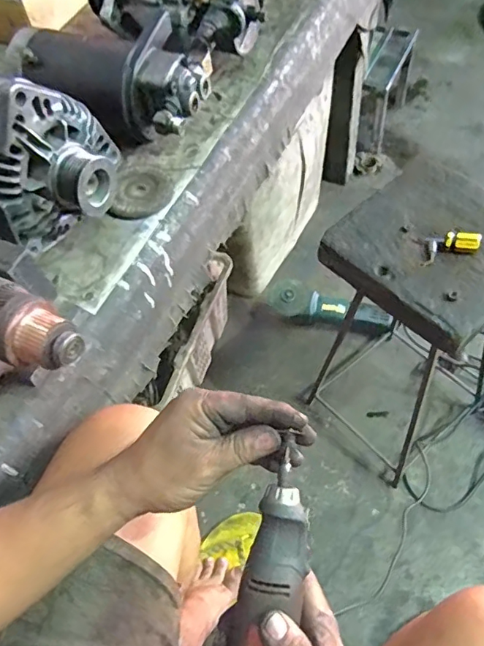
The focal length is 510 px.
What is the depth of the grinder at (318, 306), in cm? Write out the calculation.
Opposite edges: (265, 293), (390, 331)
Actual span ~ 30.5 cm
Apparent span = sqrt((390 - 265)**2 + (331 - 293)**2) = 131 px
Distance from the camera = focal length * actual span / apparent span = 510 * 30.5 / 131 = 118.7 cm
